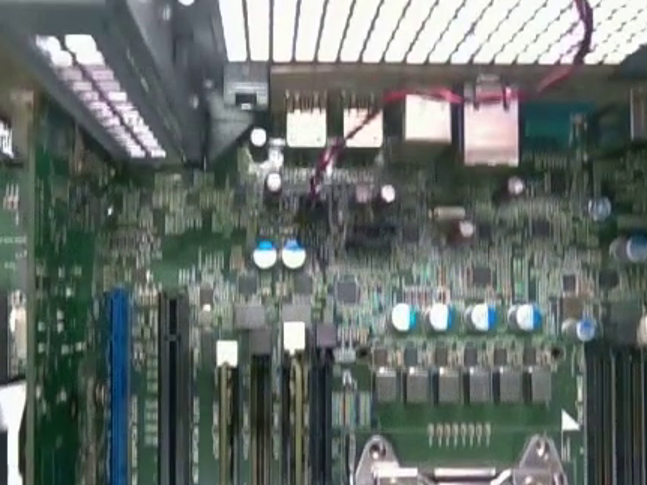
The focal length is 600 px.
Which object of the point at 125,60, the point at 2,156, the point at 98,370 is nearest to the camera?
the point at 125,60

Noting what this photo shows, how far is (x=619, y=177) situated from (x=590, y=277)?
3.6 cm

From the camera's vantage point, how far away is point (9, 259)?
193 mm

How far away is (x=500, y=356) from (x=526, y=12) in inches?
4.26

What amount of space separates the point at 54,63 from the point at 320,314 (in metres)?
0.115

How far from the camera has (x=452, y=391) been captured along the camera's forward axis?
0.196 metres

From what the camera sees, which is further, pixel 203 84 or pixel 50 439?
pixel 203 84

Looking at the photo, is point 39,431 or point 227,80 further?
point 227,80

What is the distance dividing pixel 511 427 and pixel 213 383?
0.102m

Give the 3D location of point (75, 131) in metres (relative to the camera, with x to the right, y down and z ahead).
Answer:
(-0.064, -0.029, 0.152)

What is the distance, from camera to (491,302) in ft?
0.675

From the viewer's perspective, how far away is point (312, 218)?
204mm

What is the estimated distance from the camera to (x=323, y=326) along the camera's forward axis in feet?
0.600

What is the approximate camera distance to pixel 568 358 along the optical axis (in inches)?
8.12

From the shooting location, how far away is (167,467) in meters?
0.187

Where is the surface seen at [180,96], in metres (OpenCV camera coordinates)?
(-0.038, -0.038, 0.159)

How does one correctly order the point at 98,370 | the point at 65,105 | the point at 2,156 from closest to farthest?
the point at 65,105 → the point at 98,370 → the point at 2,156

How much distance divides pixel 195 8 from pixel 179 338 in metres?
0.100

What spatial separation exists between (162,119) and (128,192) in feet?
0.171

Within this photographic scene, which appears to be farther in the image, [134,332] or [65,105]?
[134,332]

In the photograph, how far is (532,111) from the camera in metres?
0.204

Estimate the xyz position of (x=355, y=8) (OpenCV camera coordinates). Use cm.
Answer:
(0.7, -5.4, 14.3)

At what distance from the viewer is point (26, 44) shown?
108mm
